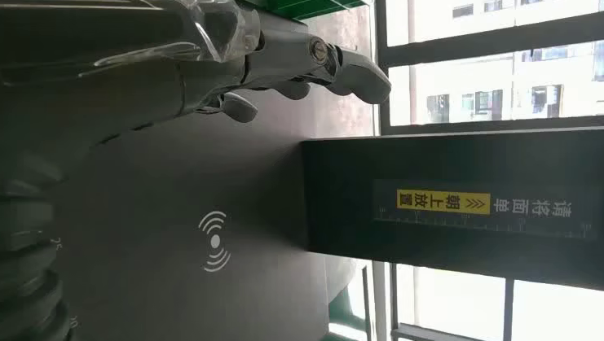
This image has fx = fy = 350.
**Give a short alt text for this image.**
Robot hand over a black scanning station

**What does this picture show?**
A dark robotic hand reaches over a black surface with a white signal symbol, beside a dark panel with Chinese text and some bright windows.

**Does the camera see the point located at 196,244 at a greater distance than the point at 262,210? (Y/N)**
N.

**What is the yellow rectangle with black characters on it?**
A printed instruction label

